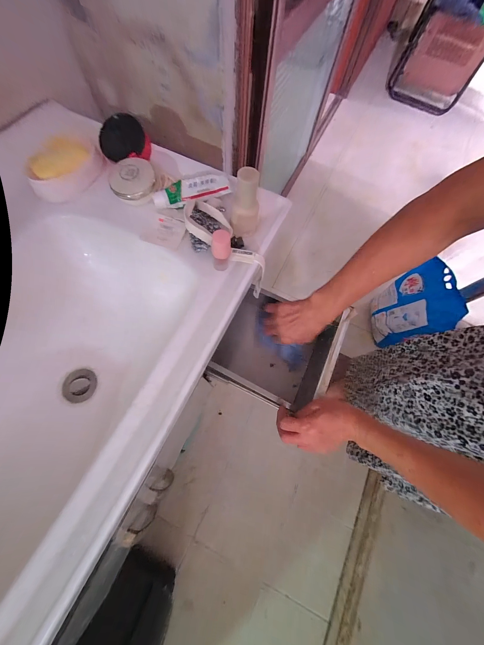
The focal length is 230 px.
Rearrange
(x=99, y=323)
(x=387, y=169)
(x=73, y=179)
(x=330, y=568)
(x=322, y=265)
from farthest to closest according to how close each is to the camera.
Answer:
(x=387, y=169), (x=322, y=265), (x=330, y=568), (x=99, y=323), (x=73, y=179)

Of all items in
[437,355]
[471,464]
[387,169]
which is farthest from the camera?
[387,169]

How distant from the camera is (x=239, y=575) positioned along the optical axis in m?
0.850

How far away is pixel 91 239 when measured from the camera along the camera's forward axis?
381 millimetres

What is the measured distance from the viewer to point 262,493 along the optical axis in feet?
2.985

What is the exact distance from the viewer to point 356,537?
838 millimetres

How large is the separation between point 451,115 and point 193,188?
6.574 feet

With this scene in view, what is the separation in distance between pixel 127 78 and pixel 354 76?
1.928 m

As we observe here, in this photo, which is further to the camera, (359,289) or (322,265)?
(322,265)

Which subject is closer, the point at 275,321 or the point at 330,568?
the point at 275,321

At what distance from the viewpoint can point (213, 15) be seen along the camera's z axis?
0.928ft

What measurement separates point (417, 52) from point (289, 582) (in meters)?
2.653

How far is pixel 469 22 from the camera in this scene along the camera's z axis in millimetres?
1225

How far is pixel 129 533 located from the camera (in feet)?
1.283

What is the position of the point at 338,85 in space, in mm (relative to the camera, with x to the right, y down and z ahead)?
(629, -1542, 1502)

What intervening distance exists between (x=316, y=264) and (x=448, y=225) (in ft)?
3.022

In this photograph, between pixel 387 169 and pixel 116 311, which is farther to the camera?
pixel 387 169

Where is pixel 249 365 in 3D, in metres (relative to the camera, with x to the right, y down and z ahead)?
(0.017, 0.099, 0.532)

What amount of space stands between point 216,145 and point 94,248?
11.42 inches

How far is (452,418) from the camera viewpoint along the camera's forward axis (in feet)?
1.342

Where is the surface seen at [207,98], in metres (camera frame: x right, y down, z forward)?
(-0.055, -0.354, 0.366)

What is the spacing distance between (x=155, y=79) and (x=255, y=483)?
118.8cm

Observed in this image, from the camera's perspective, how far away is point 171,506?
89.5 cm
